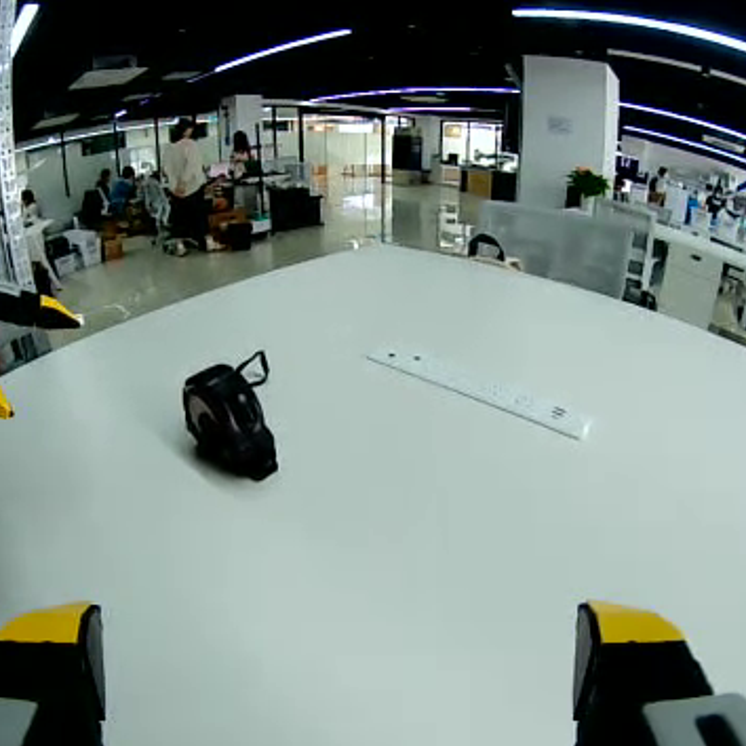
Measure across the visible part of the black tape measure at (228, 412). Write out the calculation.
Physical span ≈ 9.3 cm
Opposite edges: (224, 366), (233, 471)
Span in pixels = √((233 − 224)² + (471 − 366)²) = 105 px
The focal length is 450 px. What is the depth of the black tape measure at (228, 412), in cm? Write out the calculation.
Distance = focal length × physical span / span in pixels = 450 × 9.3 / 105 = 39.9 cm
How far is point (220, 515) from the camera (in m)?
0.35
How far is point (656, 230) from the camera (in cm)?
237.4
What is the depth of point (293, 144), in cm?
532.9
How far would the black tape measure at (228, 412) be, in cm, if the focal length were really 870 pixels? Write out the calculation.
Distance = focal length × physical span / span in pixels = 870 × 9.3 / 105 = 77.1 cm
